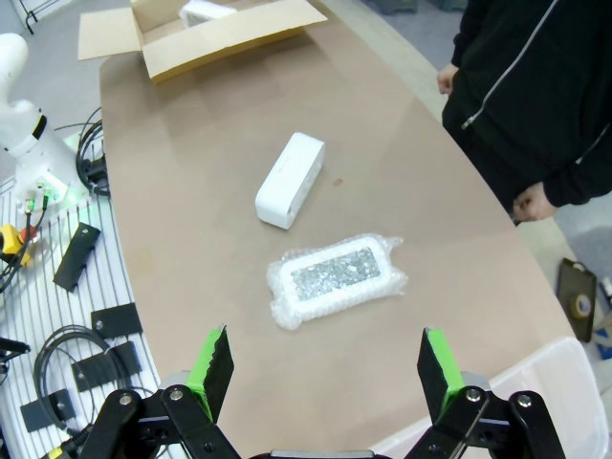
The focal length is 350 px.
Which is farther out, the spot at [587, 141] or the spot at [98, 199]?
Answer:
The spot at [98, 199] sits farther back.
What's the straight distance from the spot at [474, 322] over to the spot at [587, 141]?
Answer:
It comes to 39 cm.
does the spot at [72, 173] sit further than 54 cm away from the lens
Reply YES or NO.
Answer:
YES
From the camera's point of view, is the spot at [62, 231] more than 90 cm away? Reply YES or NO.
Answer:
NO
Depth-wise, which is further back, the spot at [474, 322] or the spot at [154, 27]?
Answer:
The spot at [154, 27] is further.
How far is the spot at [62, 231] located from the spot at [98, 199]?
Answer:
I get 12 cm.
